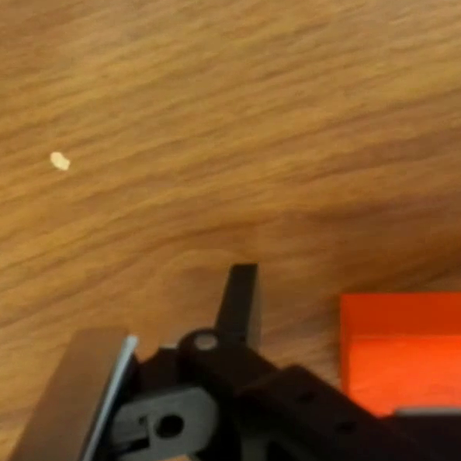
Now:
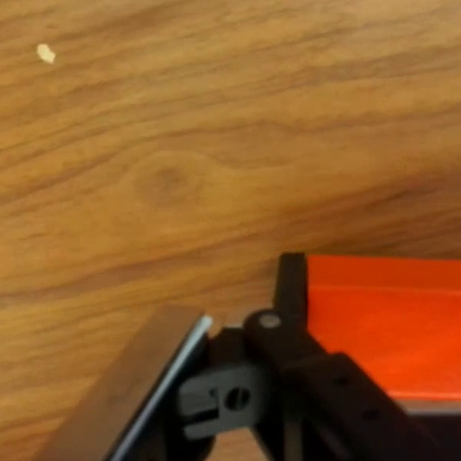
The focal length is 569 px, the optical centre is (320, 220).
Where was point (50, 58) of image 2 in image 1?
[64, 166]
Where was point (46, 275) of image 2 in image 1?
hidden
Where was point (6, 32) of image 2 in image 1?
[16, 143]
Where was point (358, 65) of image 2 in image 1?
[387, 148]
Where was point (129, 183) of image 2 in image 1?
[156, 285]
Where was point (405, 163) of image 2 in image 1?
[441, 242]
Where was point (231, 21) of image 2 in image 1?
[252, 114]
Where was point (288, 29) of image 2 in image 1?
[311, 117]
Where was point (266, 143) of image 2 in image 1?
[296, 233]
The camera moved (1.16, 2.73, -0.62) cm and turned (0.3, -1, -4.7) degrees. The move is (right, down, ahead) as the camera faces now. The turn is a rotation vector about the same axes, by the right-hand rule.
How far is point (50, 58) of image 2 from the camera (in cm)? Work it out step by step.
Same point in image 1: (64, 166)
Lens distortion: small
Without the rotation = (64, 166) rotated by (-0.3, 1, 4.7) degrees = (81, 149)
Disparity in y = 149 − 58 = 91 px
Pixels from centre = 149 − 220 = -71 px
Depth = (focal length × move down − pixels from centre × move ahead) / disparity = (569 × 2.73 − (-71) × (-0.62)) / 91 = (1553.37 − 44.02) / 91 = 1509.35 / 91 = 16.6 cm
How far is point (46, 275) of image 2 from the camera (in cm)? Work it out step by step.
Same point in image 1: hidden, so can't triangulate
Depth ≈ 18.0 cm
